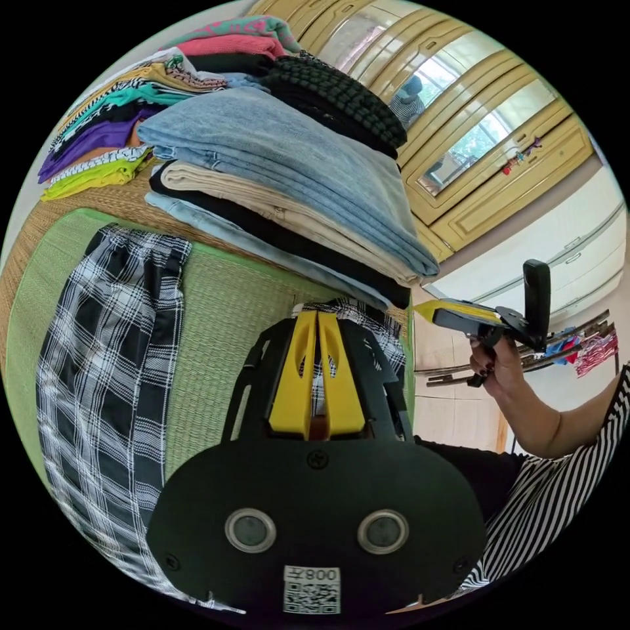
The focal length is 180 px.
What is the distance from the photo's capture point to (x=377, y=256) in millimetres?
220

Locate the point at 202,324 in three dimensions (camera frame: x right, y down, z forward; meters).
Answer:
(-0.127, 0.003, 0.180)

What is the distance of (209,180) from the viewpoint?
0.426ft

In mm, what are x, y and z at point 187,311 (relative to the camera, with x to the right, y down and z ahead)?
(-145, -11, 176)

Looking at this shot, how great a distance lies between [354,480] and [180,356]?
0.20 m

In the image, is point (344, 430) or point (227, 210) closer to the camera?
point (344, 430)

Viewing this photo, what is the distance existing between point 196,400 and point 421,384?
4.307 feet

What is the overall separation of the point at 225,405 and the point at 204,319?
0.316 feet

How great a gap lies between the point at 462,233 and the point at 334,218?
125.1 centimetres

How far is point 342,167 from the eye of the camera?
0.586 ft

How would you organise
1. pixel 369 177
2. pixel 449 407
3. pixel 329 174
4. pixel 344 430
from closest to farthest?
1. pixel 344 430
2. pixel 329 174
3. pixel 369 177
4. pixel 449 407

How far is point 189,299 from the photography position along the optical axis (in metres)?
0.18

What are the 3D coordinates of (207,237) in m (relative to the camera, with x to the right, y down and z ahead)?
(-0.150, -0.114, 0.210)

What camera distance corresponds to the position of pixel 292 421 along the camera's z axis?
62 mm

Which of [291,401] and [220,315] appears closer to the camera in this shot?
[291,401]

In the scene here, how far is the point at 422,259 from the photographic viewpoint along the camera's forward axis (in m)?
0.21

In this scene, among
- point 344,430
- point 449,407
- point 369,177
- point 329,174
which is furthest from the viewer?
point 449,407

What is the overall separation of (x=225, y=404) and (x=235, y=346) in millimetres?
64

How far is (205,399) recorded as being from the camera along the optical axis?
159mm

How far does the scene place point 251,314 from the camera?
208mm

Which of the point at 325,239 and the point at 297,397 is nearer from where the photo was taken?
the point at 297,397

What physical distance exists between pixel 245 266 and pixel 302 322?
0.518ft

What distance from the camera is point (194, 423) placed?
0.15m
